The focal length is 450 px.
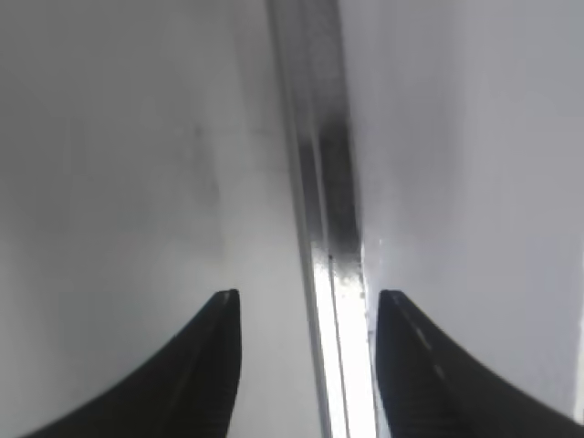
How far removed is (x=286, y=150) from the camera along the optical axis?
0.450 ft

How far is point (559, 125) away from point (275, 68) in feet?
0.288

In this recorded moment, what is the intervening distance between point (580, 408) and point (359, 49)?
15.3 centimetres

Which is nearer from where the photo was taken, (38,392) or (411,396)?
(411,396)

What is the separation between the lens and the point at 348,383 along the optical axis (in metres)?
0.159

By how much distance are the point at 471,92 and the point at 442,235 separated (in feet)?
0.148

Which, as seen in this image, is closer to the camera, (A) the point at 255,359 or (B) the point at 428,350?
(B) the point at 428,350

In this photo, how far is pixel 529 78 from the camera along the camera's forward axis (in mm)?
133

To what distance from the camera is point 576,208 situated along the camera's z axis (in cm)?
14.5

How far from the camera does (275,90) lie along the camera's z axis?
13.2 centimetres

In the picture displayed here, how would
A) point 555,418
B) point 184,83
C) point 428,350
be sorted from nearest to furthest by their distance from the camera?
point 555,418, point 428,350, point 184,83

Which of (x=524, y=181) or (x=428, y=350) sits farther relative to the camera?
(x=524, y=181)

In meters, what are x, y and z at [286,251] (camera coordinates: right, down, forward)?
(-0.002, 0.016, 0.147)

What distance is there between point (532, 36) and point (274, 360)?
131 mm

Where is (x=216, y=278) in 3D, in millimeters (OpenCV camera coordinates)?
(-25, 25, 148)

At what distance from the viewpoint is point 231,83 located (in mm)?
132

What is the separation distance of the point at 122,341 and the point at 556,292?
147 millimetres

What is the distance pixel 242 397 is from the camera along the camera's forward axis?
0.161 meters

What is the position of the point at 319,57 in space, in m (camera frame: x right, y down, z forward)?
(0.008, -0.042, 0.130)

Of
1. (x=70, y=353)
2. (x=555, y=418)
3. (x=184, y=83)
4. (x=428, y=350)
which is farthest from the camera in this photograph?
(x=70, y=353)

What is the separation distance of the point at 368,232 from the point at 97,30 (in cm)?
9.9

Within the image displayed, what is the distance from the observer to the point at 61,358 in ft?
0.503

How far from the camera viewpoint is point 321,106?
133 millimetres
